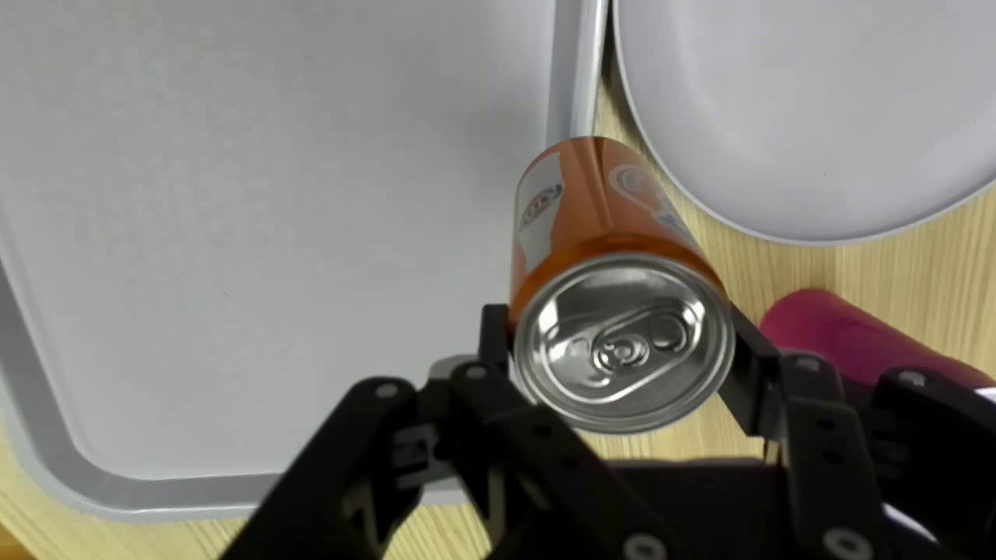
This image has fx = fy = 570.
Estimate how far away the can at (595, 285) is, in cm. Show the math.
Actual size ≈ 5.2 cm
Edges: (511, 285), (721, 285)
Apparent size = 721 − 511 = 210 px
Distance from the camera = focal length × actual size / apparent size = 570 × 5.2 / 210 = 14.1 cm
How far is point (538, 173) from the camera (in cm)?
19.3
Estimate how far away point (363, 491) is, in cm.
9.7
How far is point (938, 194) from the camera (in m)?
0.315
